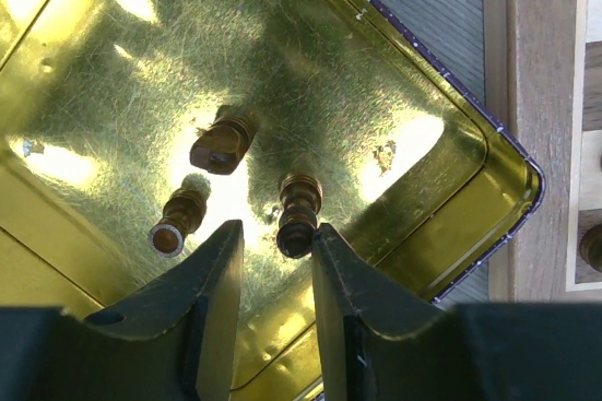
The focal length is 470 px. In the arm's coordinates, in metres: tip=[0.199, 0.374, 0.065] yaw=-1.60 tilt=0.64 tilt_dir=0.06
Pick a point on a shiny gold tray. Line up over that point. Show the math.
Shiny gold tray: at (45, 71)
Spot straight below the gripper: (281, 201)
Error right in the image ≈ -0.094 m
Error up in the image ≈ 0.048 m
Image right, in the arm's axes = (cos(yaw), sin(yaw)) = (cos(-1.60), sin(-1.60)) = (-0.029, -1.000)
Image up, in the arm's axes = (-sin(yaw), cos(yaw)) = (1.000, -0.029)
Move = error right · image right + error up · image up = -0.094 · (-0.029, -1.000) + 0.048 · (1.000, -0.029) = (0.051, 0.093) m
Goal = tip + move = (0.199, 0.374) + (0.051, 0.093) = (0.250, 0.467) m
Distance to move = √(0.051² + 0.093²) = 0.106 m
Already lined up (within 0.02 m)? 0.106 ≥ 0.02, so no
